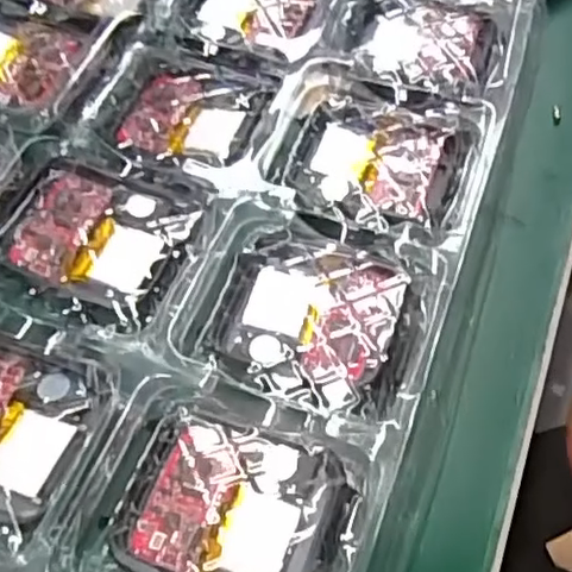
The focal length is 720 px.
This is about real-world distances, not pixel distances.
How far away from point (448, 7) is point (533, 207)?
6.7cm

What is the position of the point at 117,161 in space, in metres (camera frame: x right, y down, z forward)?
(-0.044, -0.032, 0.192)

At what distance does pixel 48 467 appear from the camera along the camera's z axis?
0.158 m

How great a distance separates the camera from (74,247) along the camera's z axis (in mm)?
184

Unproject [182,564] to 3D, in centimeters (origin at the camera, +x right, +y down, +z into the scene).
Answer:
(-2.0, 5.6, 14.4)

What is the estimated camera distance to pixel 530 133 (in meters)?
0.210

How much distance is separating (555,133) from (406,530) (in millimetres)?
123

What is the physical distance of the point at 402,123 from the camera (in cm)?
19.8

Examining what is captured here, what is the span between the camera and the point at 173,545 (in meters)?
0.146

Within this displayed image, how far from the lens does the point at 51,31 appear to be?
8.90 inches

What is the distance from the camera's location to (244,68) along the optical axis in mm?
211

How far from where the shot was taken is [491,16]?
0.703ft

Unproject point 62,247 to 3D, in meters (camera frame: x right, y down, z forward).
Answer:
(-0.056, -0.009, 0.184)

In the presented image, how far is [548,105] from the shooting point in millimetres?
216
